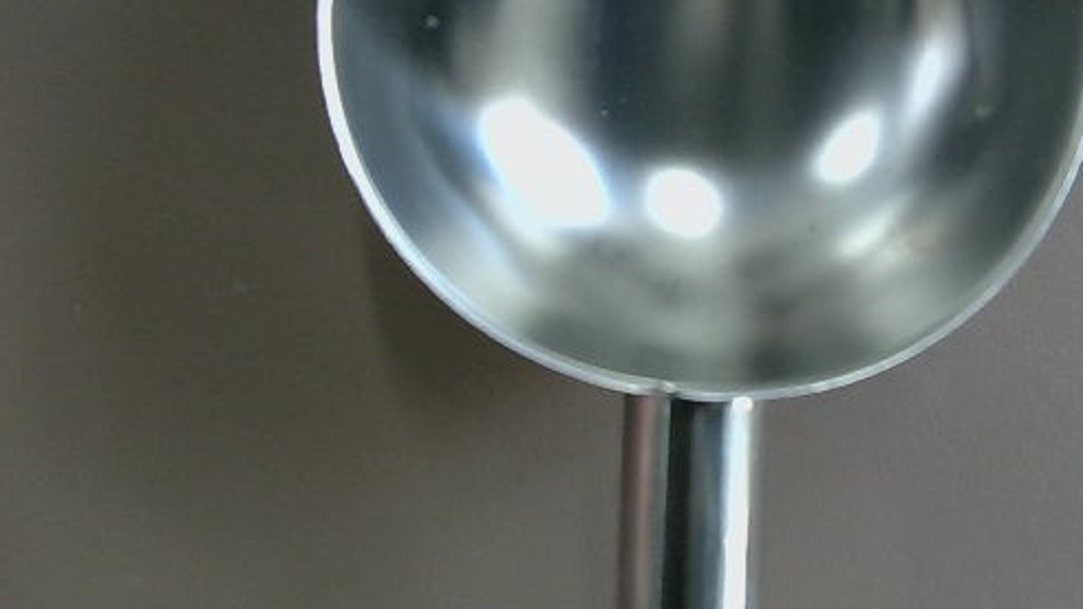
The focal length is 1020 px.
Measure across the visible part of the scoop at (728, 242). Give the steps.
Physical span ≈ 7.8 cm
Edges: (393, 242), (1035, 242)
Apparent span = 1035 - 393 = 642 px
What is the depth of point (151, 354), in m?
0.173
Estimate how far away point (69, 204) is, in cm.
17.0
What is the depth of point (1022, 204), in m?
0.126
